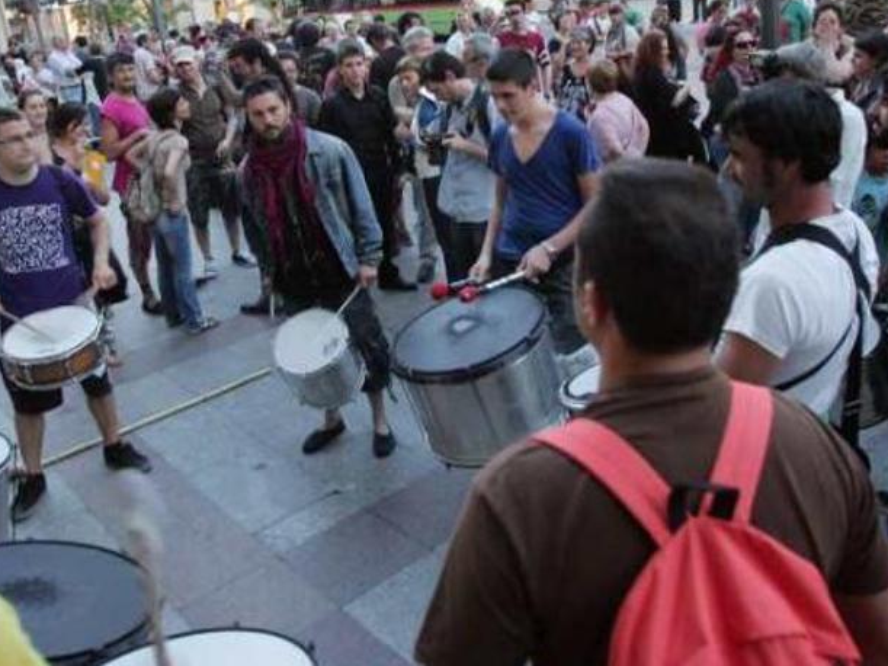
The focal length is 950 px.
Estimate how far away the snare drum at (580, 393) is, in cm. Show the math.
Edge pixels: (559, 397), (600, 371)
Physical size ≈ 16.2 cm
Size in pixels = sqrt((600 - 559)^2 + (397 - 371)^2) = 49 px
Depth = focal length * physical size / size in pixels = 950 * 16.2 / 49 = 314.1 cm
